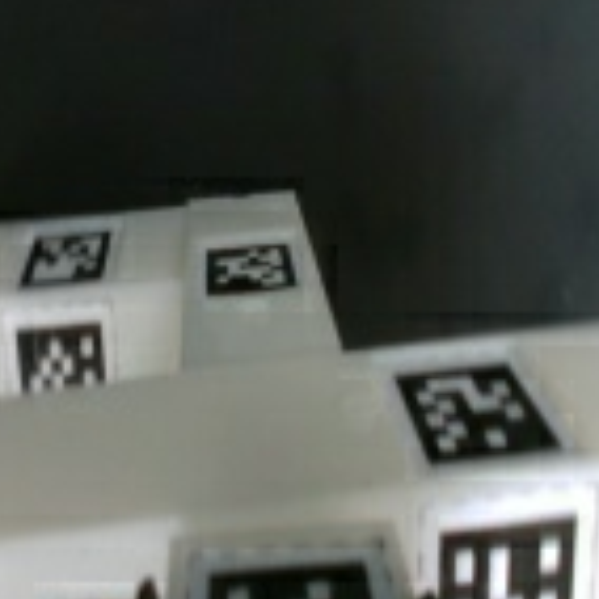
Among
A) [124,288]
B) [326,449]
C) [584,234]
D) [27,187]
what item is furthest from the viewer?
[584,234]

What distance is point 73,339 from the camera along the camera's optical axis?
0.158 meters

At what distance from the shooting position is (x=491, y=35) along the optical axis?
18.8cm

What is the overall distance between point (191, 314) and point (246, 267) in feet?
0.068

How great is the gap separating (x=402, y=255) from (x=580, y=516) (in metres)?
0.097

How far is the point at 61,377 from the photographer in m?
0.160

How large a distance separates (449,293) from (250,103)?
0.218 ft

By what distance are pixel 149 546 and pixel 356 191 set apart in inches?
4.40

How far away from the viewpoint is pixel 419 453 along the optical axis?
104 mm

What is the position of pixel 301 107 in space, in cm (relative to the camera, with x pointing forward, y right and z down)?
(18.5, 0.1, -3.0)

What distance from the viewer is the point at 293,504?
0.096m

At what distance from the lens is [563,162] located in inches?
7.77

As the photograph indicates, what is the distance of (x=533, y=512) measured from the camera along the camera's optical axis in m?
0.101

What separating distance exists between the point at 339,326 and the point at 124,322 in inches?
2.63

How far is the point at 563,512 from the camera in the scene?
0.102 m

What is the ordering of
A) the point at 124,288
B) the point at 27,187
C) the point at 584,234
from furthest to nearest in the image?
the point at 584,234
the point at 27,187
the point at 124,288

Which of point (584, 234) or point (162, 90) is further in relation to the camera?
point (584, 234)

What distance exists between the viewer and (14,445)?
10.5 centimetres

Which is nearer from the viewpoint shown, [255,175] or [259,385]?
[259,385]

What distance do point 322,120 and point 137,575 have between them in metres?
0.110

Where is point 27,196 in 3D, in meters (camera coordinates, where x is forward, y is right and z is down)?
(0.179, -0.075, -0.016)

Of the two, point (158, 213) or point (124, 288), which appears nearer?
point (124, 288)

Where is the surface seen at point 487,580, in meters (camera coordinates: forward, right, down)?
(0.102, 0.028, 0.024)
